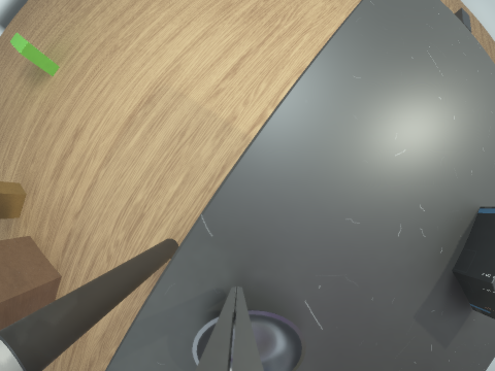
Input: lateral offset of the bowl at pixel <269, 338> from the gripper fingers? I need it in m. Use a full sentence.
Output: The side-to-side move that centers the gripper on the bowl at pixel <269, 338> is 0.023 m to the right.
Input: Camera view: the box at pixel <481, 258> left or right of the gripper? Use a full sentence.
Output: To reach the box at pixel <481, 258>, the hand has to go right.
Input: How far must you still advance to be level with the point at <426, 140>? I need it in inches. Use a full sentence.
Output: The fingertips would draw level with the point at <426, 140> after a forward move of 1.9 in.
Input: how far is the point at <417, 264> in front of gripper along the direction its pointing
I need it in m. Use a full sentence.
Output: For the fingertips to be even with the point at <417, 264>, the arm must advance 0.016 m.
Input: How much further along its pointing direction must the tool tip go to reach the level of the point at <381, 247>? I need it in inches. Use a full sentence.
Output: The gripper's remaining advance to be level with the point at <381, 247> is 0.8 in.
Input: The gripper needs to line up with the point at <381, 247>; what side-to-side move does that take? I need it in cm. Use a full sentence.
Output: Measured left/right from the fingertips, the point at <381, 247> sits 11.3 cm to the right.
